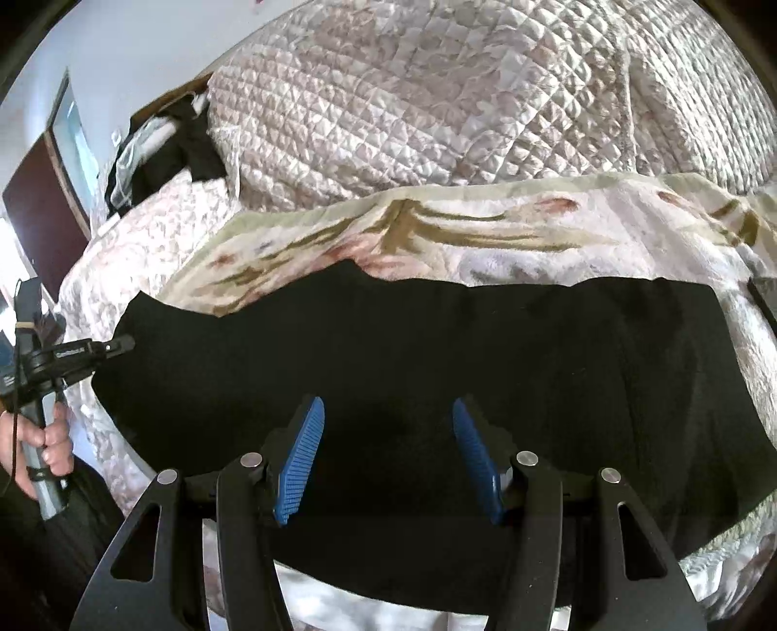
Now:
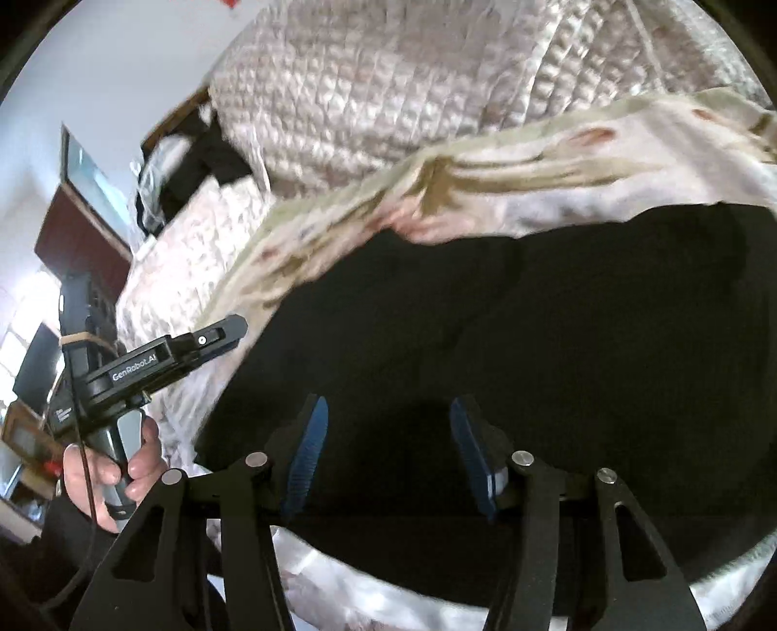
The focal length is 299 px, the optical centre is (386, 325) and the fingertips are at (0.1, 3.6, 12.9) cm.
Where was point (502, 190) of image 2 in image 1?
[460, 242]
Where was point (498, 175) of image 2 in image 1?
[459, 227]
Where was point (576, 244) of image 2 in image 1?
[524, 300]
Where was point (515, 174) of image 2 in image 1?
[475, 229]
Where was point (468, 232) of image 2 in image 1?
[423, 275]
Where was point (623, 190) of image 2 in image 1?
[573, 258]
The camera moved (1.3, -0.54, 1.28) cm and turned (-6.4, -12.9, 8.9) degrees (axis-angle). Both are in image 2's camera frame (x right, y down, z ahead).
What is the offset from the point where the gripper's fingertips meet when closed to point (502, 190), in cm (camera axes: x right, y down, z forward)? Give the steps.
Match in image 1: (460, 242)
Lens distortion: too large to triangulate
Estimated depth ≈ 24.3 cm
Right of the camera ≈ 10.8 cm
Down from the camera ≈ -12.6 cm
From the fingertips = (right, down, depth) − fingertips = (10.8, -12.6, 24.3) − (0.1, 3.6, 12.9) = (10.7, -16.2, 11.4) cm
If I closed now, would that point be between the fingertips? no
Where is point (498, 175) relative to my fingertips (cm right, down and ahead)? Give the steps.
Match in image 1: (459, 227)
Lens distortion: too large to triangulate
Estimated depth ≈ 26.5 cm
Right of the camera ≈ 11.5 cm
Down from the camera ≈ -15.4 cm
From the fingertips = (right, down, depth) − fingertips = (11.5, -15.4, 26.5) − (0.1, 3.6, 12.9) = (11.4, -19.0, 13.6) cm
If I closed now, would that point be between the fingertips? no
